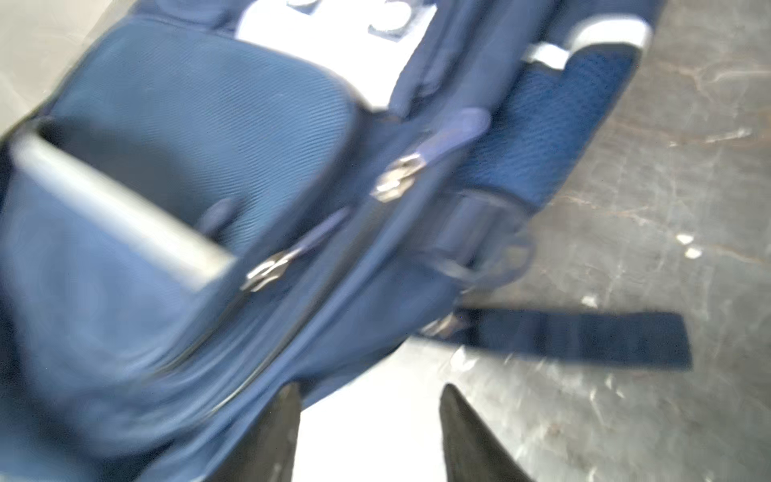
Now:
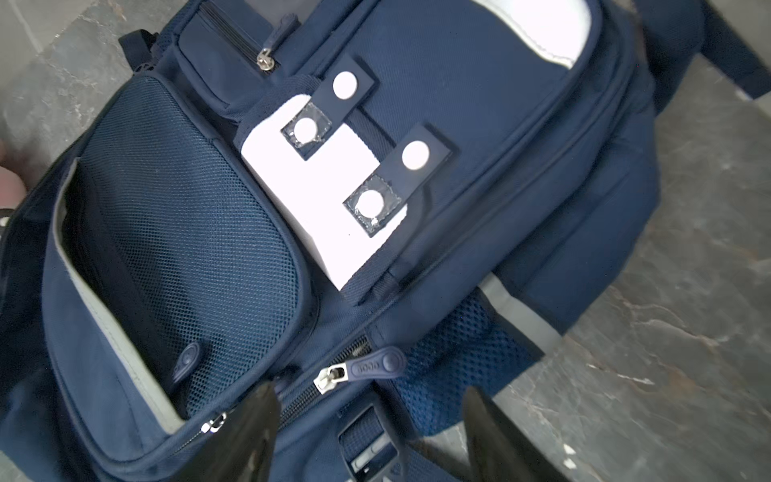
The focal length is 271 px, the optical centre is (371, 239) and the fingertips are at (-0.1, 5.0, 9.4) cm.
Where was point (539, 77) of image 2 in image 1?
out of view
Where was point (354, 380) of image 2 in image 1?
[433, 162]
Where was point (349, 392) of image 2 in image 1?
[427, 185]
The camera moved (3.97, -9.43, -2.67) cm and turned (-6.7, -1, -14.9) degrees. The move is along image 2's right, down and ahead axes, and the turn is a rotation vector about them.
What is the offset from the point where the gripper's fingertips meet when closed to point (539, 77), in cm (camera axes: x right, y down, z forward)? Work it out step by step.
Match in image 1: out of view, so can't triangulate
Depth ≈ 13.0 cm
Right of the camera ≈ 8.1 cm
Down from the camera ≈ -7.3 cm
Offset = (right, down, depth) - fingertips = (8.1, -7.3, 13.0) - (-0.1, 5.0, 9.4) = (8.2, -12.3, 3.6) cm
If I closed now, would that point be between the fingertips? no
